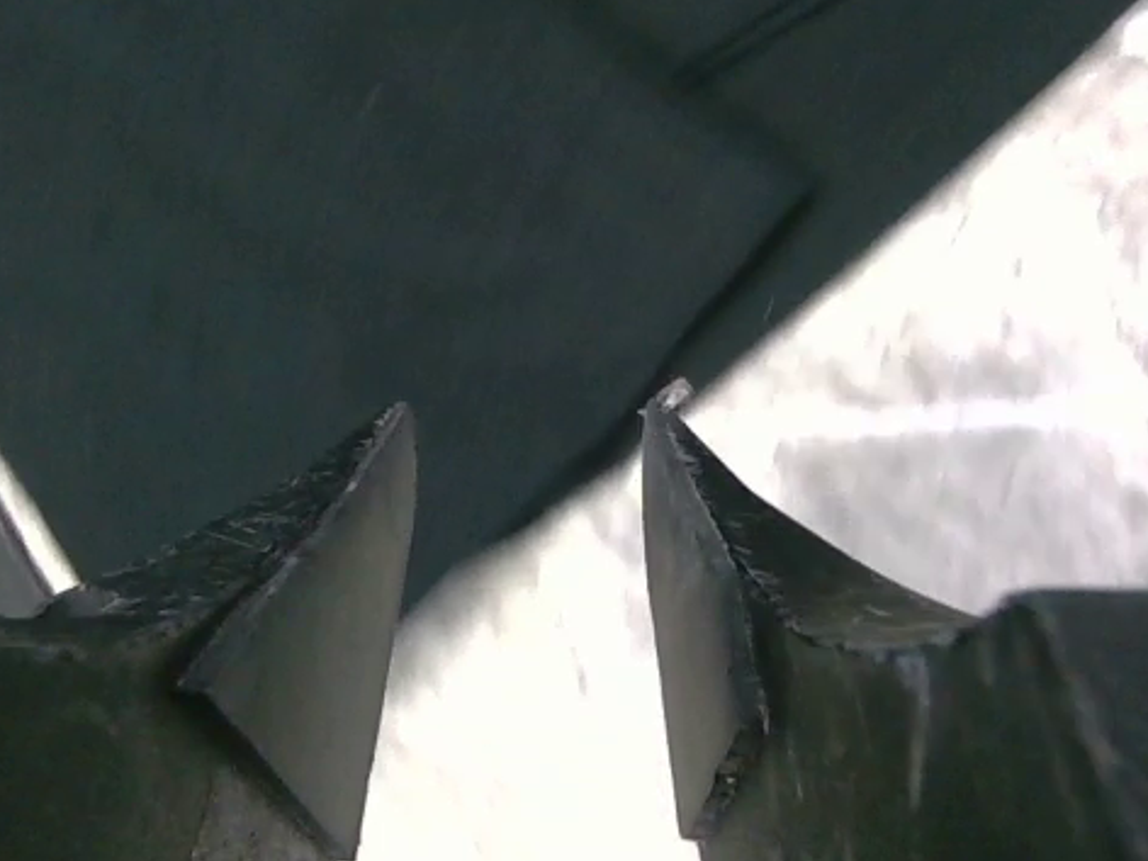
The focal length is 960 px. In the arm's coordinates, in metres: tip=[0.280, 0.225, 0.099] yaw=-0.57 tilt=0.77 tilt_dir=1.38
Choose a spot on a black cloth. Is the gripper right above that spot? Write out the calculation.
Black cloth: at (224, 164)
Going straight down, the gripper lands at: (660, 330)
Offset right in the image: about -0.117 m
Offset up in the image: about 0.039 m
Image right, in the arm's axes = (cos(yaw), sin(yaw)) = (cos(-0.57), sin(-0.57)) = (0.842, -0.540)
Image up, in the arm's axes = (-sin(yaw), cos(yaw)) = (0.540, 0.842)
Move = offset right * image right + offset up * image up = -0.117 * (0.842, -0.540) + 0.039 * (0.540, 0.842) = (-0.077, 0.096) m
New position = tip + move = (0.280, 0.225) + (-0.077, 0.096) = (0.203, 0.321) m
Distance to move = sqrt((-0.077)^2 + 0.096^2) = 0.123 m
Lined up (within 0.02 m)? 0.123 >= 0.02, so no
